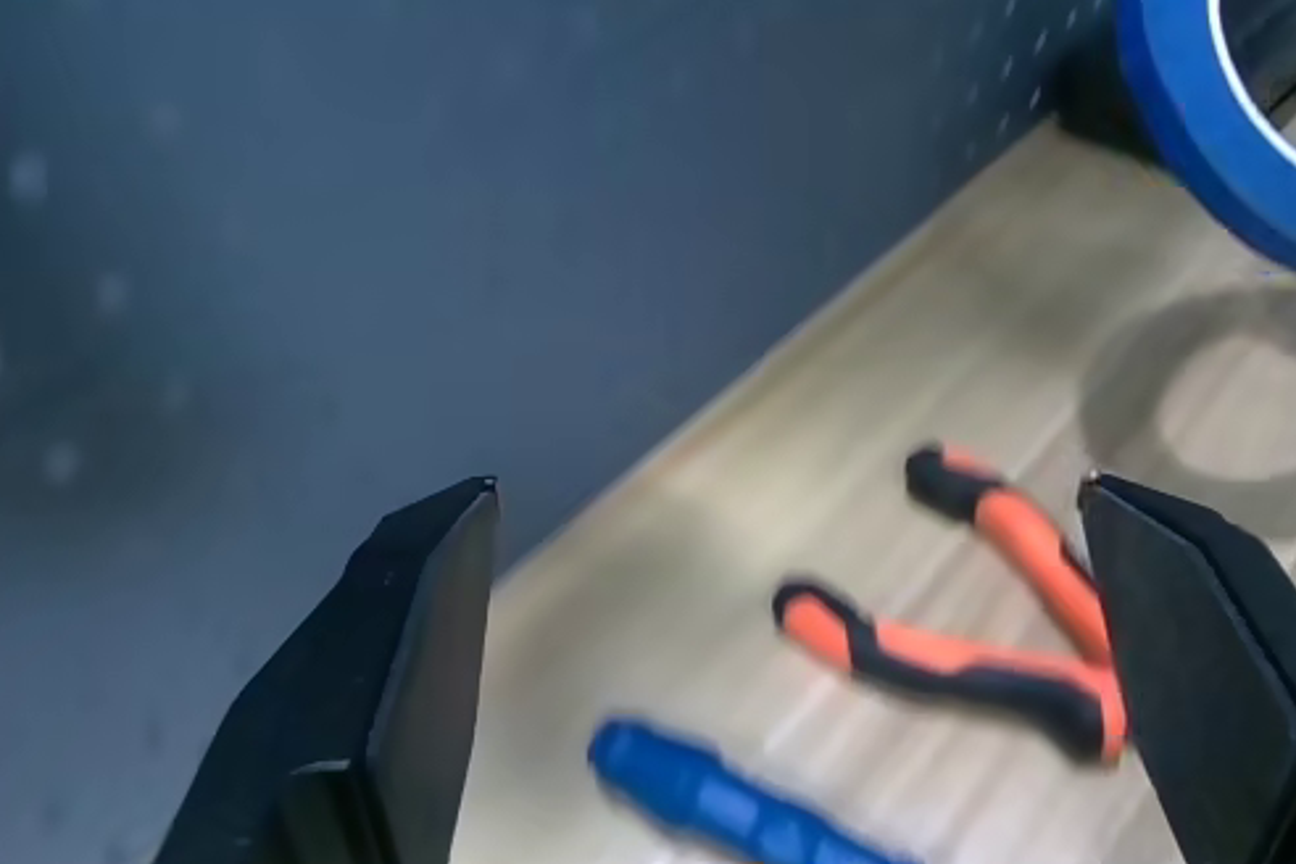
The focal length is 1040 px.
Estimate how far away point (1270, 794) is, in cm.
8.6
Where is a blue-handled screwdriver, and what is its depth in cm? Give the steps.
Position in the image: (673, 778)
Opposite edges: (743, 856), (776, 790)
Span in the image = sqrt((776 - 743)^2 + (856 - 790)^2) = 74 px
Actual span: about 1.6 cm
Depth = focal length * actual span / span in the image = 1040 * 1.6 / 74 = 22.5 cm
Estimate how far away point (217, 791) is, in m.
0.077
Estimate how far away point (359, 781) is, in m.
0.080
